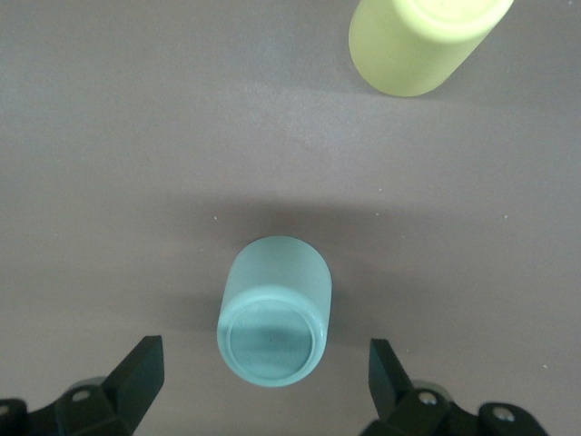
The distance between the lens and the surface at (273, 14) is 0.229 m.
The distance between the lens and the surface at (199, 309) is 0.263 m.
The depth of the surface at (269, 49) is 0.232 m.
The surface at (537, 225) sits 0.242 m from the camera.
